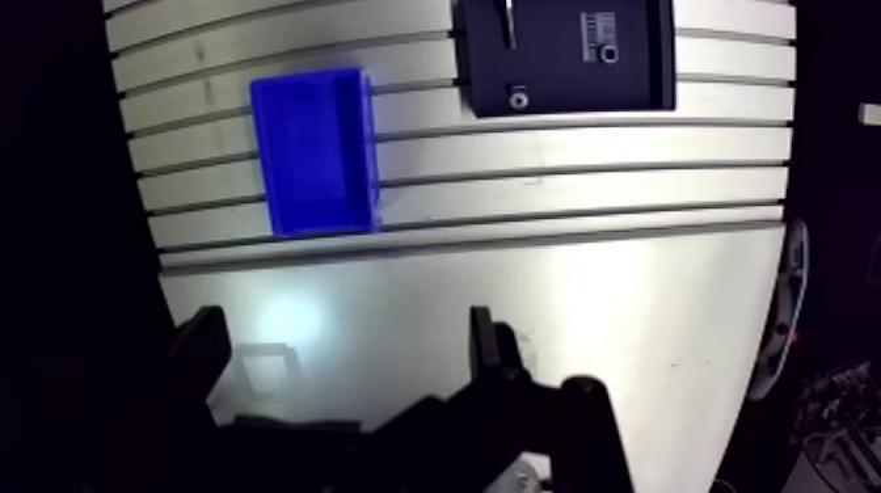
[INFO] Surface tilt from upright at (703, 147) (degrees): 90 deg
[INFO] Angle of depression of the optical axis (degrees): 68 deg
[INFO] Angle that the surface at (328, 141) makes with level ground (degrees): 2 deg
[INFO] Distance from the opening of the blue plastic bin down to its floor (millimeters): 72 millimeters
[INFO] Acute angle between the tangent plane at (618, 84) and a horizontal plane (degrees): 2 deg
